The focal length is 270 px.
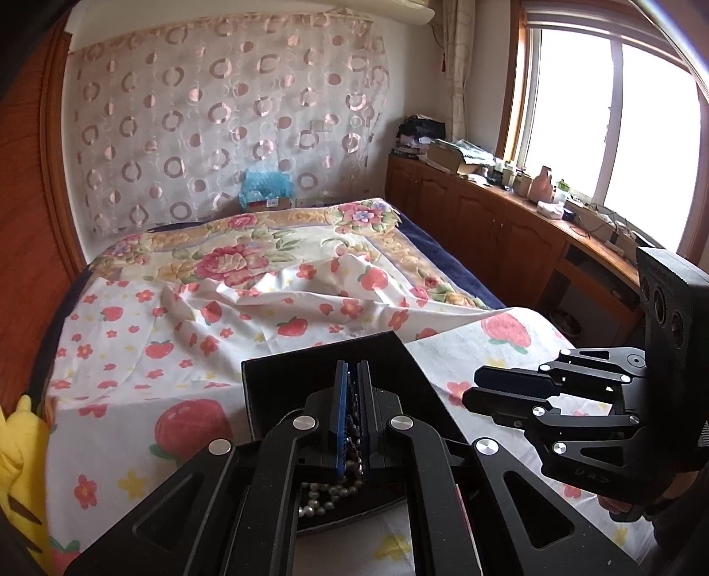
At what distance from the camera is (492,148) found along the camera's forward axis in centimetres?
154.2

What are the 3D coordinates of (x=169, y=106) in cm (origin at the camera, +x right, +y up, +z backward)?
(-115.3, 122.3, -107.2)

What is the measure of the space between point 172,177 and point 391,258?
1.539 meters

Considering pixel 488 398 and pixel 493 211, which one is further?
pixel 493 211

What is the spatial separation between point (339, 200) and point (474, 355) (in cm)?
194.0

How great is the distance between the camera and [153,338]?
56.7 cm

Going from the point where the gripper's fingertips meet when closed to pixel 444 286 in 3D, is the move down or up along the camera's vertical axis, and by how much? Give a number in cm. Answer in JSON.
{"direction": "up", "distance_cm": 8.4}

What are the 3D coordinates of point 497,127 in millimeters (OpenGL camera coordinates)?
(1008, 1223, -1436)

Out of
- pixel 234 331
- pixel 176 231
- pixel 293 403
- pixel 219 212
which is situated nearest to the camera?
pixel 293 403

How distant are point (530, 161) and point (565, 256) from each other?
0.968 m

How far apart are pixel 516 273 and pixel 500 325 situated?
1145 millimetres

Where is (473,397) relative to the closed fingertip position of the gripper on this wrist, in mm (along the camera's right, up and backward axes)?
(71, -22, -12)

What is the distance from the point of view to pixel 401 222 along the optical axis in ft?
4.174

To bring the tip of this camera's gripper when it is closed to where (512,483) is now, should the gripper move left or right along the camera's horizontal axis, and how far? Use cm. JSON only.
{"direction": "right", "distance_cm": 4.3}

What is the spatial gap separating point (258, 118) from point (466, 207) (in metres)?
1.462

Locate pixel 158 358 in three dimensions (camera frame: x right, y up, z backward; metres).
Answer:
(-0.458, -0.134, -0.508)

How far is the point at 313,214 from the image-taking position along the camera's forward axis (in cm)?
122.0

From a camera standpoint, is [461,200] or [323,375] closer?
[323,375]

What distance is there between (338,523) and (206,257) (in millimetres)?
1013

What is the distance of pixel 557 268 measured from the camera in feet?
3.362

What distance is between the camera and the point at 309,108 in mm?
1514

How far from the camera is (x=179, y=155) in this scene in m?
1.315

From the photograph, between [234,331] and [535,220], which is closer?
[234,331]

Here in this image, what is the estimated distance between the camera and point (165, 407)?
196 millimetres

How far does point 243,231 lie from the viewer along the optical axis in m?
1.074

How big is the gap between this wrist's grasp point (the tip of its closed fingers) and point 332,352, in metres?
0.083

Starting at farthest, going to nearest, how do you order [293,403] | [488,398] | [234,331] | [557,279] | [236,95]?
[236,95] → [557,279] → [234,331] → [293,403] → [488,398]
